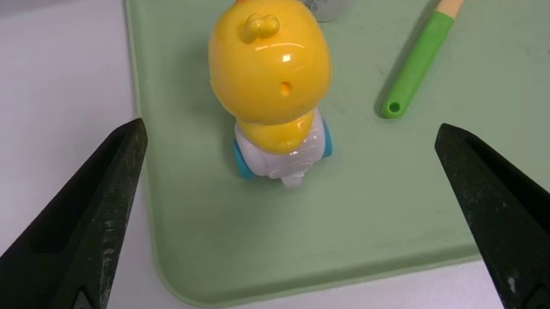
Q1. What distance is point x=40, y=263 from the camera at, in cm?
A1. 6.9 centimetres

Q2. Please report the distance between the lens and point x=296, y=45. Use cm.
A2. 13.7 centimetres

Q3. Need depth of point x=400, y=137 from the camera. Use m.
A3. 0.248 metres

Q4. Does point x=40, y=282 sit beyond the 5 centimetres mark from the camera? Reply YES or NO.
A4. YES

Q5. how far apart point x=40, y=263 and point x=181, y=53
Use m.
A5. 0.215 metres

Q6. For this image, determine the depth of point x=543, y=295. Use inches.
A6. 3.1 inches

